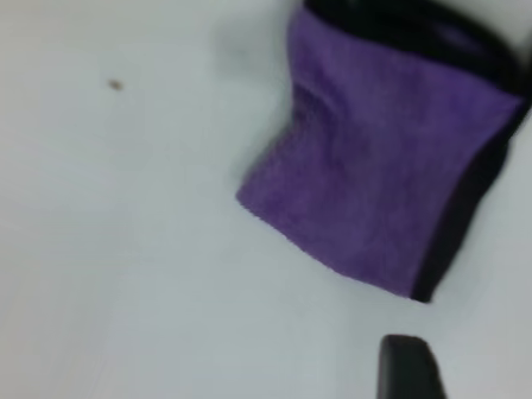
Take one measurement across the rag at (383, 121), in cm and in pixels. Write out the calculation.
Actual size ≈ 13.2 cm
Opposite edges: (305, 251), (452, 8)
Size in the image = √((452 - 305)² + (251 - 8)²) = 284 px
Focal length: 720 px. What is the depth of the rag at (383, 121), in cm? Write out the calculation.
Depth = focal length · actual size / size in the image = 720 · 13.2 / 284 = 33.5 cm
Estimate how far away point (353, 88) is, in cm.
32.3
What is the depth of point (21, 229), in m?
0.354
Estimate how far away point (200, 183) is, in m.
0.346
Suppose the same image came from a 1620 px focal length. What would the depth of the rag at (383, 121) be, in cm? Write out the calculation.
Depth = focal length · actual size / size in the image = 1620 · 13.2 / 284 = 75.3 cm
